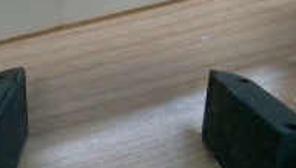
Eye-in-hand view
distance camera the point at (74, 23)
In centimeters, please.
13 cm or so.
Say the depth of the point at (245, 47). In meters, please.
Close to 0.13 m.
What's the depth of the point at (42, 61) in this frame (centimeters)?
Estimated at 12 cm.
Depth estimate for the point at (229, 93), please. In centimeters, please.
Depth: 9 cm.
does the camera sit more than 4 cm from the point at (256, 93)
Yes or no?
yes
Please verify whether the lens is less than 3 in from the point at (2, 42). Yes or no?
no
